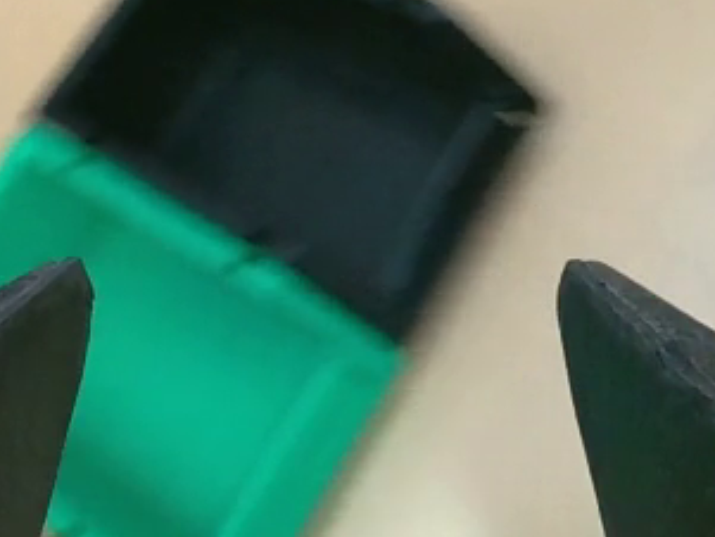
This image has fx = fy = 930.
Q1. What distance is the surface at (207, 490) from the camera at?
Options: 59.7 cm | 137.0 cm | 39.4 cm | 90.4 cm
A1. 39.4 cm

Q2. Checking: how far is the surface at (697, 378) from my camera right now?
Options: 9.5 cm | 19.5 cm | 82.8 cm | 40.2 cm
A2. 9.5 cm

Q3. Checking: how far is the surface at (67, 172) from my camera right now?
Options: 75.9 cm | 53.6 cm | 37.8 cm
A3. 37.8 cm

